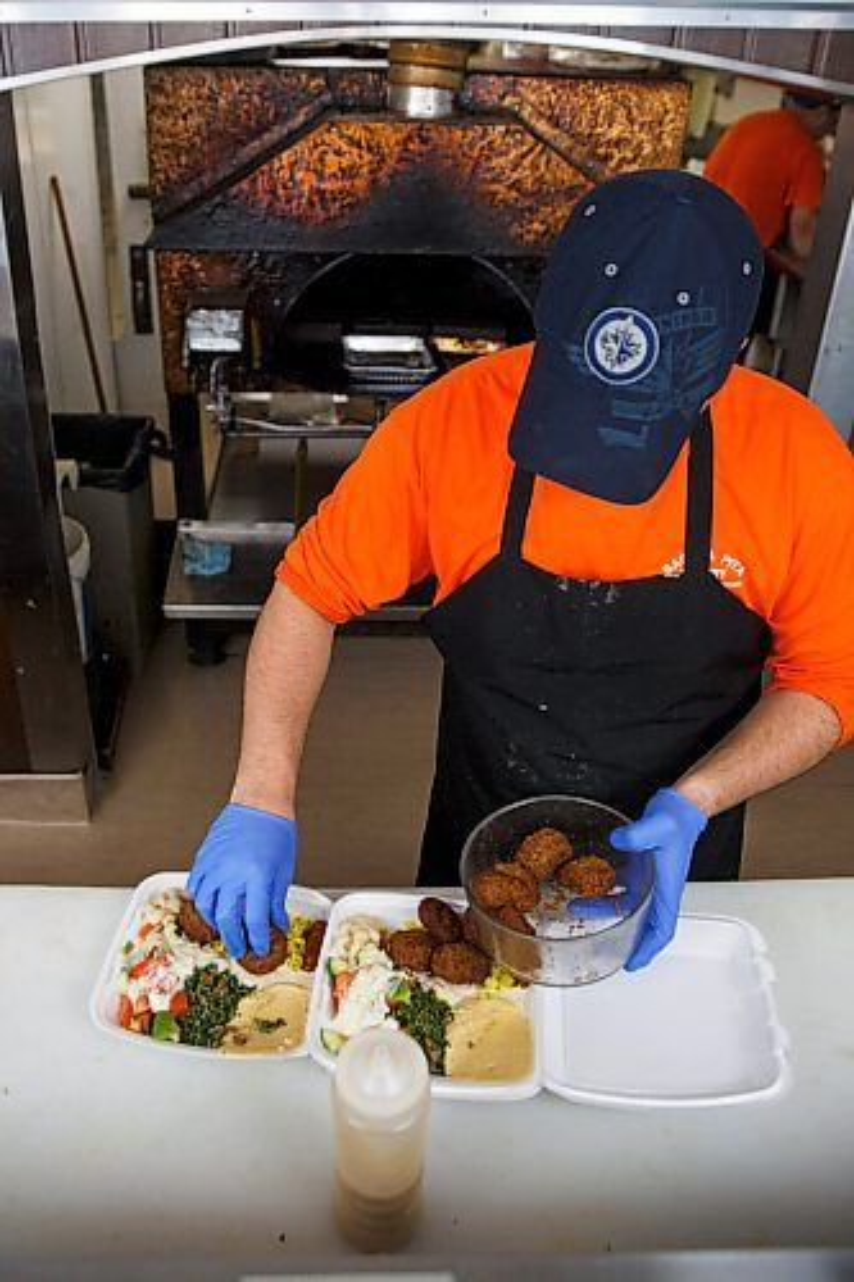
The squeeze bottle vs point [396, 1011]: is the first one farther from the camera? True or false? false
In the actual world, the blue latex glove at [670, 860] is how far from the metal strainer bowl at [560, 911]? No need to be exact. Use a full sentence. Measured in 3D, the distance from the blue latex glove at [670, 860] to the metal strainer bowl at [560, 911] is 0.1 m.
How far does the camera sit from the metal strainer bowl? No need to be exact. Use a full sentence. Looking through the camera, the metal strainer bowl is about 1.6 m away.
Find the depth of the blue latex glove at [670, 860]. No need to be exact. Use a full sentence. Measured from the camera, the blue latex glove at [670, 860] is 1.6 m away.
Please report the distance between the lens and the navy blue baseball cap at [634, 332]. No need to be exact. Use a full sentence. In camera coordinates, the navy blue baseball cap at [634, 332] has a depth of 1.6 m.
Looking at this photo, what's the depth of the open takeout container at [627, 1024]? No need to be exact. Use a full sentence. The open takeout container at [627, 1024] is at a depth of 1.7 m.
So how far away from us is point [683, 1090] in this picture? No need to be exact. Use a full sentence. From the look of it, point [683, 1090] is 1.6 m from the camera.
